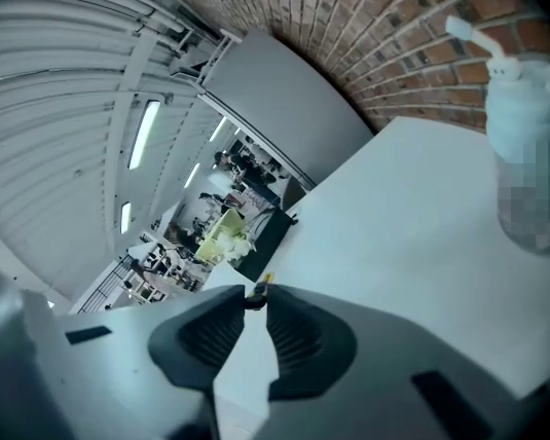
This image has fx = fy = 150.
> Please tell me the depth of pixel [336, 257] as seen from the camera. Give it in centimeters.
30.4 cm
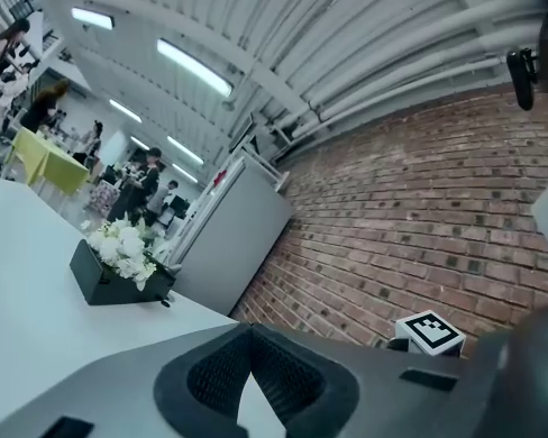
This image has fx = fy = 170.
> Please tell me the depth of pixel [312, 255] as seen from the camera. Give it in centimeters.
98.9 cm
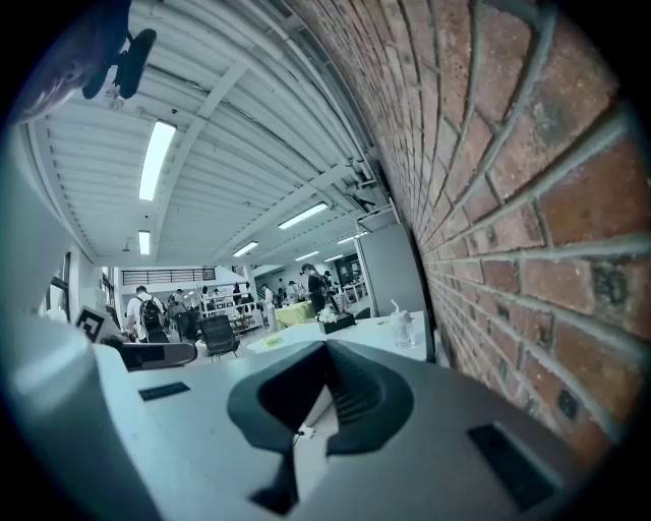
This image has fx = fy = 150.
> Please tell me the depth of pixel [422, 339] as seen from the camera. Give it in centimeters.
59.9 cm
